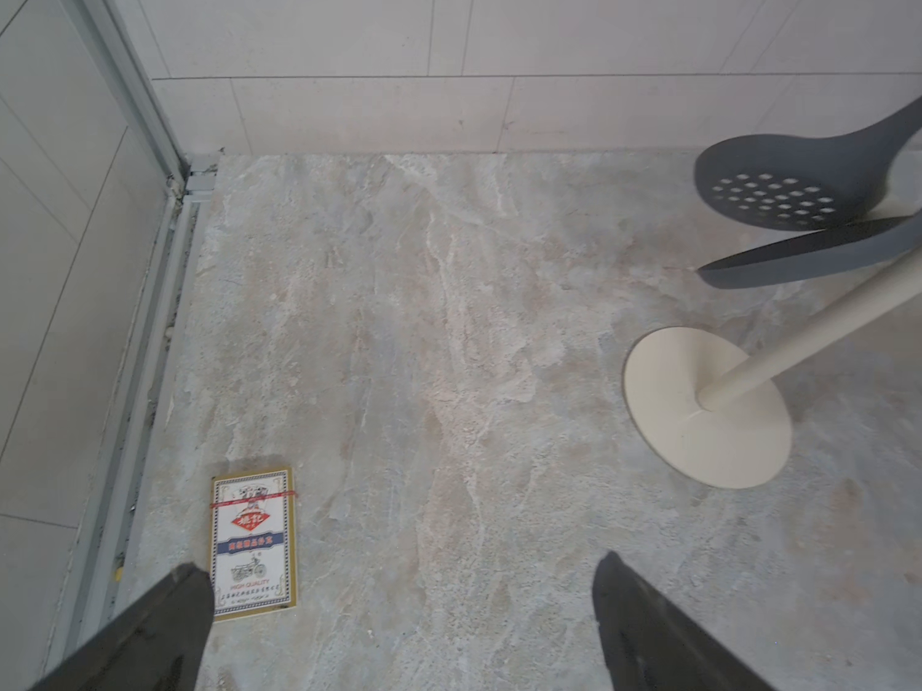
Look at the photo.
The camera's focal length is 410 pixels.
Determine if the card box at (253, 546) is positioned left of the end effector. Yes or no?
Yes

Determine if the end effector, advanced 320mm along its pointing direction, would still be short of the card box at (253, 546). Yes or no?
No

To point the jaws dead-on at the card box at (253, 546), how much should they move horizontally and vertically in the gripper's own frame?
Left 102mm, then down 153mm

